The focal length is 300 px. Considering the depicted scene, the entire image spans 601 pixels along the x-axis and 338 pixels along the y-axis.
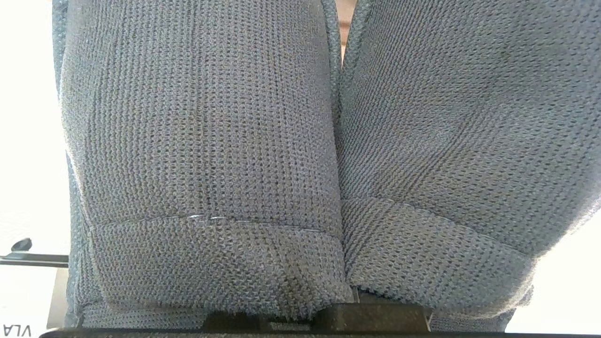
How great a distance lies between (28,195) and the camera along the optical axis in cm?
59.7

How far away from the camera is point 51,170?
1.976 feet
